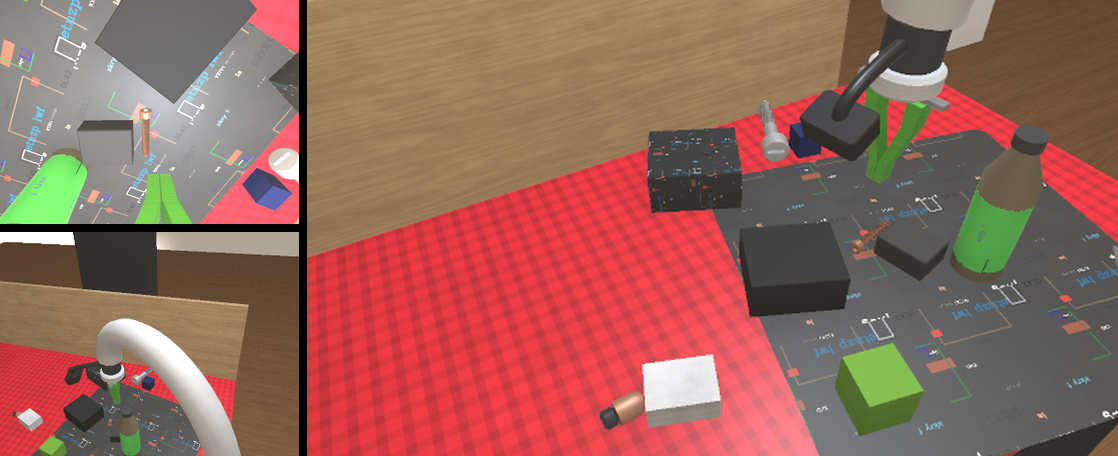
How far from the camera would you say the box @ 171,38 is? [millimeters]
Approximately 141 mm
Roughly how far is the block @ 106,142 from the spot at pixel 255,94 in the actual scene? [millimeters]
Approximately 194 mm
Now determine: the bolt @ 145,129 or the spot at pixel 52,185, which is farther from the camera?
The bolt @ 145,129
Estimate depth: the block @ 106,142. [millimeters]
Approximately 198 mm
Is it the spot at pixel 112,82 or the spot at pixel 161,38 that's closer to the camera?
The spot at pixel 161,38
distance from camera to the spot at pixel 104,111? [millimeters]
Approximately 215 mm
